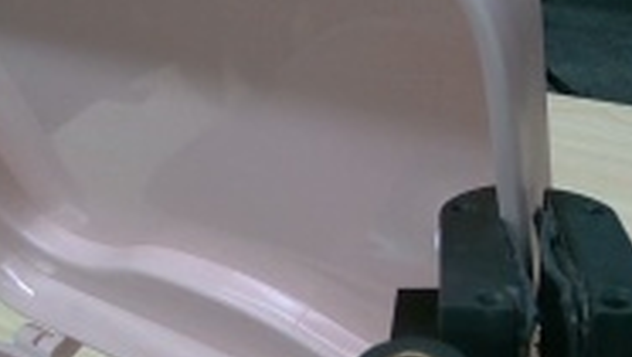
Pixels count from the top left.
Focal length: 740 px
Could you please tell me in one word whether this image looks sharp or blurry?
Blurry
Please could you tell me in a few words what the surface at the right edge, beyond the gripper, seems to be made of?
Light-coloured wood or wood-effect material
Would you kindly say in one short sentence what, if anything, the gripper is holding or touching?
The gripper's dark jaws are on either side of the edge of a pale pink object.
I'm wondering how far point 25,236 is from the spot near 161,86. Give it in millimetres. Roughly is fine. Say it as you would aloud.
ninety-six millimetres
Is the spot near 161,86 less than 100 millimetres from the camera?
no
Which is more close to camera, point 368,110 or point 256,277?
point 368,110
